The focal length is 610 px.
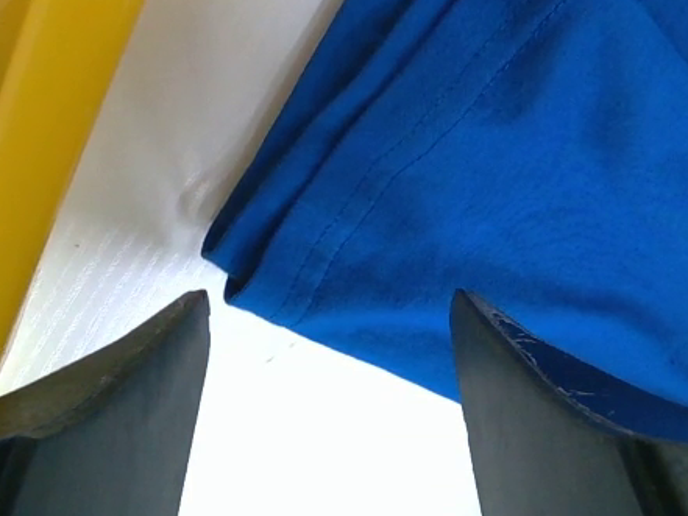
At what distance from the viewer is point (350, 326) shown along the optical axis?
169 millimetres

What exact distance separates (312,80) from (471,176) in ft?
0.15

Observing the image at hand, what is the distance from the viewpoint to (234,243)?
15.1 cm

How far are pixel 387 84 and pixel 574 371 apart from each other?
7.6cm

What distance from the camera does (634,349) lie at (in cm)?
19.5

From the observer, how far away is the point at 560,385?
90mm

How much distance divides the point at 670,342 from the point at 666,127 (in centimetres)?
7.9

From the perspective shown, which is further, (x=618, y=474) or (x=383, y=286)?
(x=383, y=286)

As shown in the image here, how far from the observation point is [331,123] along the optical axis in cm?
14.1

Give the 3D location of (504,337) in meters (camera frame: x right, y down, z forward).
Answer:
(0.029, 0.014, 0.112)

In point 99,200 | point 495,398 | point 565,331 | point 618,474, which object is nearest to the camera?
point 618,474

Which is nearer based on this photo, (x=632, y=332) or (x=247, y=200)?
(x=247, y=200)

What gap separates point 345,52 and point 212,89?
0.03 m

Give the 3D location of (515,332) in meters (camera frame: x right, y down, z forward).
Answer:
(0.032, 0.014, 0.116)

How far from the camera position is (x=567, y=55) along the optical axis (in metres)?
0.13

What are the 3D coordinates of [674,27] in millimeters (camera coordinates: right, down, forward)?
(82, -57, 149)

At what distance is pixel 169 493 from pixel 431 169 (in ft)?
0.30

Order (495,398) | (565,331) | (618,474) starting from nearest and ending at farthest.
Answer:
(618,474)
(495,398)
(565,331)

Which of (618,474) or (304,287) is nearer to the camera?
(618,474)

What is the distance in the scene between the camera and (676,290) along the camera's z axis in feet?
0.61

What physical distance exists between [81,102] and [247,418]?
13.3cm

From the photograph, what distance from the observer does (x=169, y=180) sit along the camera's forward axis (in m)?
0.15

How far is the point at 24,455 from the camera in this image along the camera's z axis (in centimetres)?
6.3
